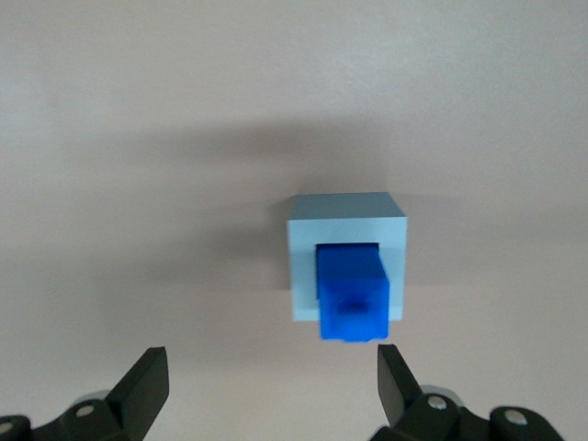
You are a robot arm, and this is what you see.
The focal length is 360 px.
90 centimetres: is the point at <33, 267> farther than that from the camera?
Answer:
No.
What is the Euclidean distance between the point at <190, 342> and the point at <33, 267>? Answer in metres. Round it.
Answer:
0.19 metres.
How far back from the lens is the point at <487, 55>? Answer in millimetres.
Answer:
298 millimetres.
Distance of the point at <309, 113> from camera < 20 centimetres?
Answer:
No.
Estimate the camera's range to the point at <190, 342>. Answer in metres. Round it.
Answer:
0.41 metres.
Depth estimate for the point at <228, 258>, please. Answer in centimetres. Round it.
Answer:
37 centimetres.
